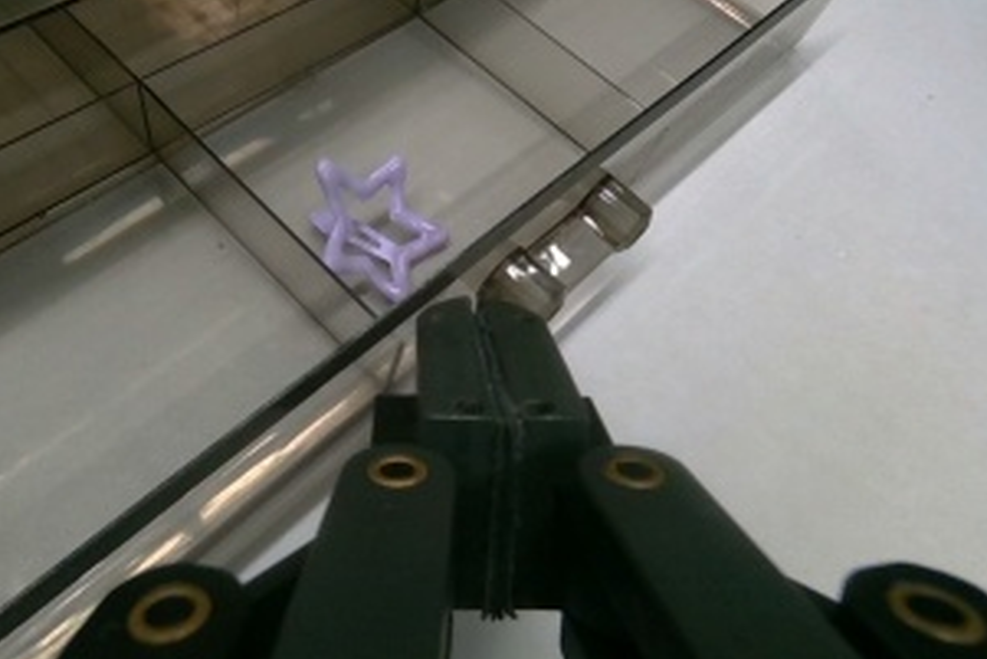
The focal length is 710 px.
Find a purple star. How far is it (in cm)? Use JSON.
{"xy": [349, 231], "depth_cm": 13.7}
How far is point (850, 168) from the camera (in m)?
0.164
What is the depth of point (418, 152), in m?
0.151
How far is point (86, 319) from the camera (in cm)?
12.2
